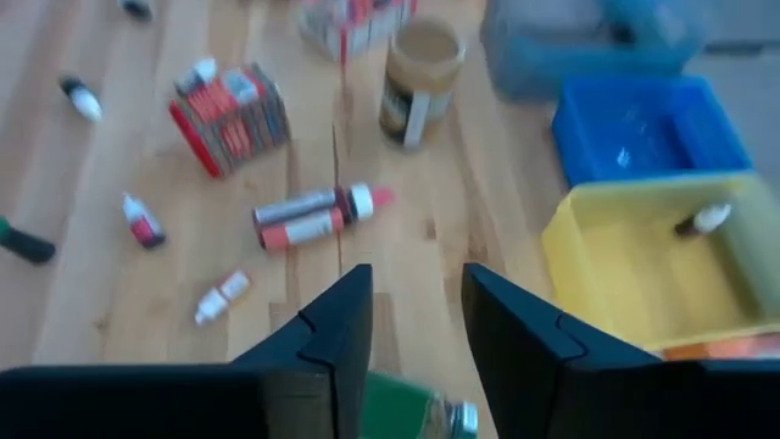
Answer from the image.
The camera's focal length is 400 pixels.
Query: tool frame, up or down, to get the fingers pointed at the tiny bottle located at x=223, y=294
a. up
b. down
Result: b. down
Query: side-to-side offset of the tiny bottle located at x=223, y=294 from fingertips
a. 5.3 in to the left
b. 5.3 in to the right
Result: a. 5.3 in to the left
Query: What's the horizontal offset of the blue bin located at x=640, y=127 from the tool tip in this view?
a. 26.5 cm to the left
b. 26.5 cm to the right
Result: b. 26.5 cm to the right
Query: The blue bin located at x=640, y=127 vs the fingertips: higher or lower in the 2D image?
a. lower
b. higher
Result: b. higher
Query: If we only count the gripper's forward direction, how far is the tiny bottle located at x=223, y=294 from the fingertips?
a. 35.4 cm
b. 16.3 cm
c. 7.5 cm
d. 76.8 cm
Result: b. 16.3 cm
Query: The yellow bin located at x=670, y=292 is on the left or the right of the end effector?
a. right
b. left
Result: a. right
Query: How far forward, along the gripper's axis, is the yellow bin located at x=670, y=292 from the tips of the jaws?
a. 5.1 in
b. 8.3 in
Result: b. 8.3 in
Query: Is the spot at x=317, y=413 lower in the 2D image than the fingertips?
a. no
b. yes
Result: b. yes
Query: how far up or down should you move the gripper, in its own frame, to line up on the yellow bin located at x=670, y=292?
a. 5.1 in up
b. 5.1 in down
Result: b. 5.1 in down
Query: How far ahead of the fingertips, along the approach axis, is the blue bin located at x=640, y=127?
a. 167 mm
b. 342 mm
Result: b. 342 mm
